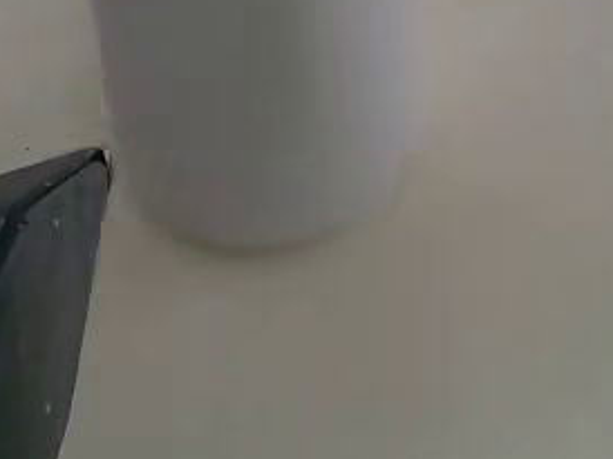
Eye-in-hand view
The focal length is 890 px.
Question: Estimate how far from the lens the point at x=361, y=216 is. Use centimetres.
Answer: I'd estimate 24.5 cm.

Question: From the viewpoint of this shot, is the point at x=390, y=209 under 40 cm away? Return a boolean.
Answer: true

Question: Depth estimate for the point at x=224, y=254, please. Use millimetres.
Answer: 242 mm or so.

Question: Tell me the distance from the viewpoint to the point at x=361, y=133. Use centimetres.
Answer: Maybe 21.8 cm.

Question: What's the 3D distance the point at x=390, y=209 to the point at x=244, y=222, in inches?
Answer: I get 1.7 in.

